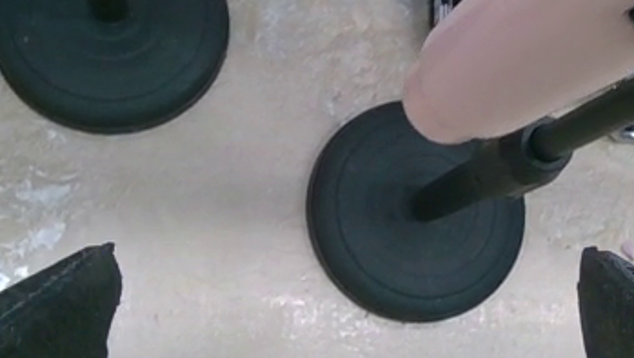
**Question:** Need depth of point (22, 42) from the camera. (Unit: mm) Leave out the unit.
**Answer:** 359

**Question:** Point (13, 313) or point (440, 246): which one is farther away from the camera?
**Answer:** point (440, 246)

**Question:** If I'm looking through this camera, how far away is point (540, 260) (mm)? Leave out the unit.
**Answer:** 396

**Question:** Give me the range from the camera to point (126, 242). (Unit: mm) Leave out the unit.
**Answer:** 367

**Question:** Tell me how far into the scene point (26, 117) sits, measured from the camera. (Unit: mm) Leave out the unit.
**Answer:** 370

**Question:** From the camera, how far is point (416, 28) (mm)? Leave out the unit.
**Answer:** 409

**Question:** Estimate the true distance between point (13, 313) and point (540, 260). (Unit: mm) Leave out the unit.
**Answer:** 326

